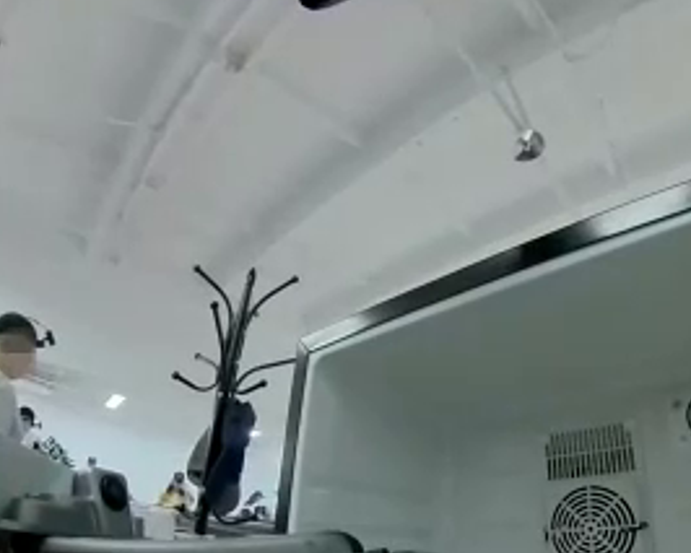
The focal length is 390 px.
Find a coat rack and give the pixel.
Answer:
(235, 338)

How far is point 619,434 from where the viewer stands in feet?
1.017

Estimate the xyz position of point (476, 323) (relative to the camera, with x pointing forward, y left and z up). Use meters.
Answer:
(0.280, -0.097, -0.033)

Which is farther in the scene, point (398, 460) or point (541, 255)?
point (398, 460)

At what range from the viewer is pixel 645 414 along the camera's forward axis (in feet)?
0.990

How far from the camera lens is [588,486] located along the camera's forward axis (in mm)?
305

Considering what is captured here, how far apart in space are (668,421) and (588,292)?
19.4 cm

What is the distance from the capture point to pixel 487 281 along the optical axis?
25.8cm

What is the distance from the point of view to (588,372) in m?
0.315

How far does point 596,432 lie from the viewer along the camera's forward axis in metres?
0.328

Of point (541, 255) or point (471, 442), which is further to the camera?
point (471, 442)

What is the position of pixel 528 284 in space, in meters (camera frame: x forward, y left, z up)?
(0.238, -0.117, -0.002)

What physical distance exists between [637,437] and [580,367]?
9.9 cm

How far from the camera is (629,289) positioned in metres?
0.222

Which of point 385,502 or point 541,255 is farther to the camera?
point 385,502

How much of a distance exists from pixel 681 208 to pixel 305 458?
0.337m

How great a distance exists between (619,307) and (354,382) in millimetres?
241

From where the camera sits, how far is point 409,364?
13.57 inches
